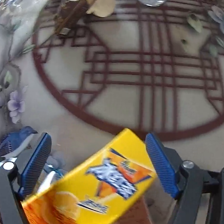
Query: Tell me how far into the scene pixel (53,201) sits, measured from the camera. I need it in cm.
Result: Approx. 9.9 centimetres
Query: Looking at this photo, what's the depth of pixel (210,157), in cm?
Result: Approx. 16.1 centimetres
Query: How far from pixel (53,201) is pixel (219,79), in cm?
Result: Approx. 24.3 centimetres
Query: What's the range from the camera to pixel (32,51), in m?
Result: Approx. 0.222 metres
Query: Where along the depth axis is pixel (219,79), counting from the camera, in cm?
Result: Approx. 17.7 centimetres
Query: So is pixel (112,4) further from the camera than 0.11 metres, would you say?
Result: Yes
